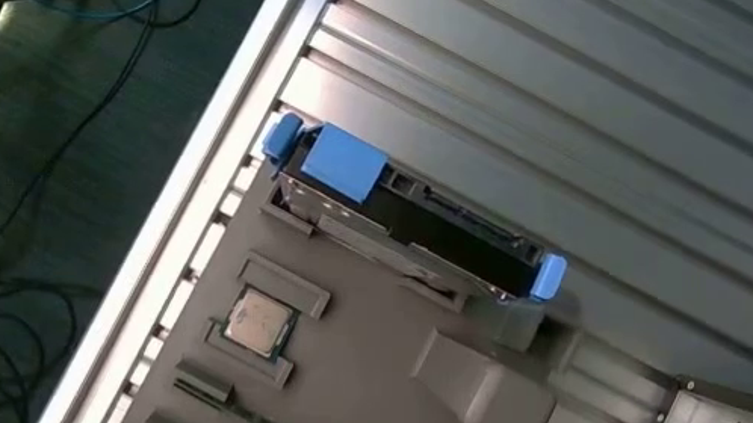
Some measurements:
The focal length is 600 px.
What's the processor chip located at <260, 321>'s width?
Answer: 35 mm
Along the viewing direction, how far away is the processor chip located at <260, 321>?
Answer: 358 mm
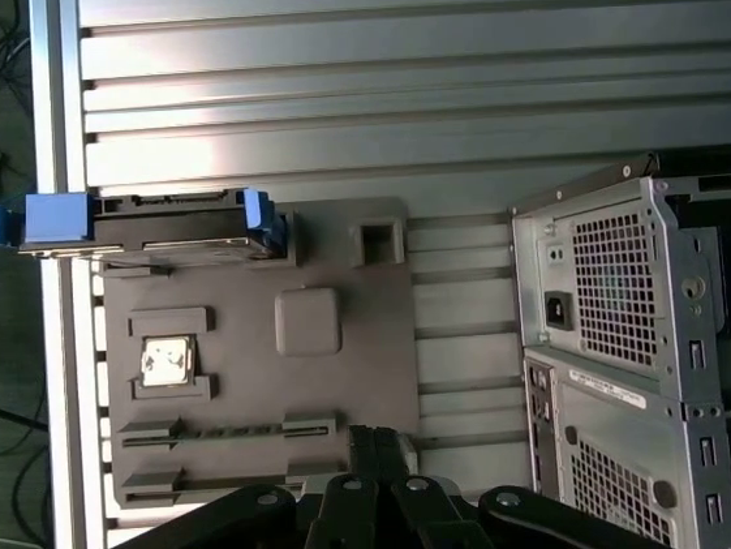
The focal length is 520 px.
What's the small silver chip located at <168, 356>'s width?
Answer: 35 mm
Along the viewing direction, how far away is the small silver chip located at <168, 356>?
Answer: 357 mm
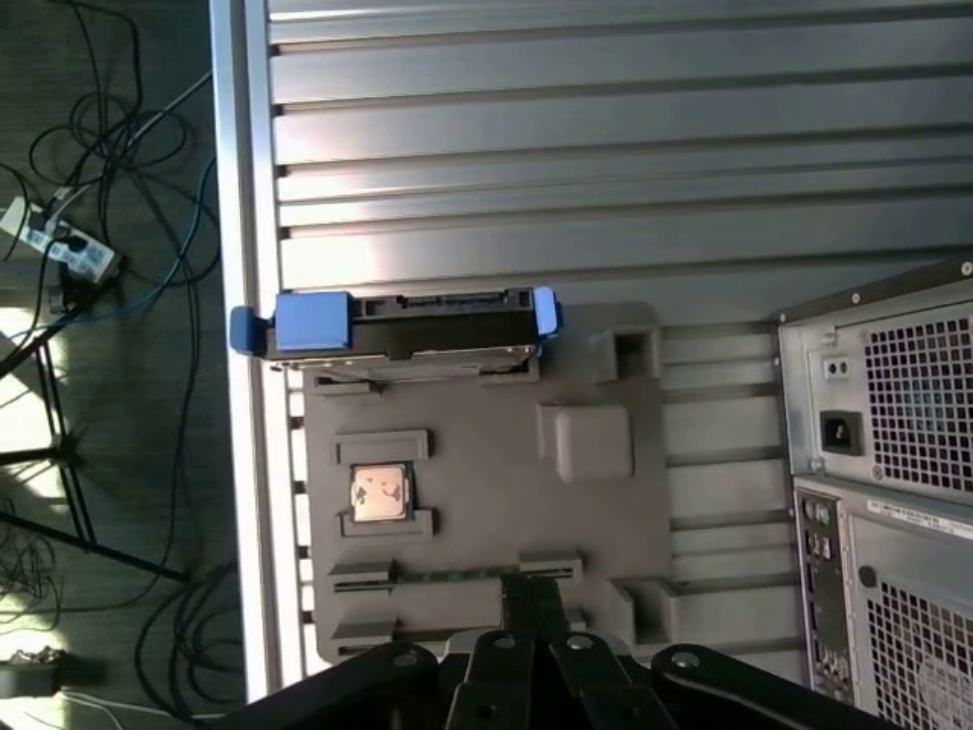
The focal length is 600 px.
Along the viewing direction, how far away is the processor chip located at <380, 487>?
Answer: 358 mm
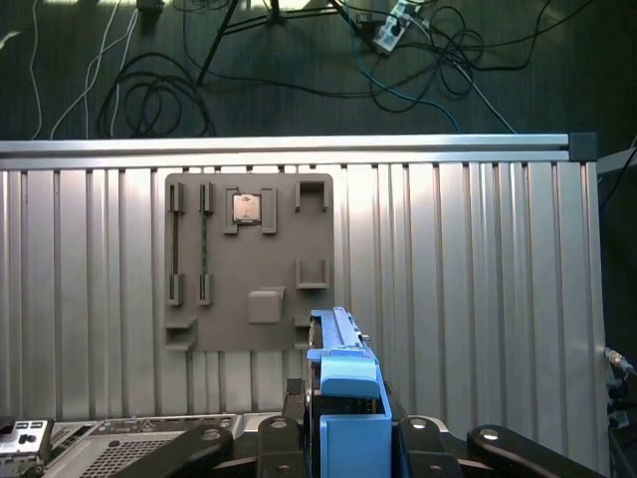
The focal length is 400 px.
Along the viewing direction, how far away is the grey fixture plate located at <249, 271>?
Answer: 485 mm
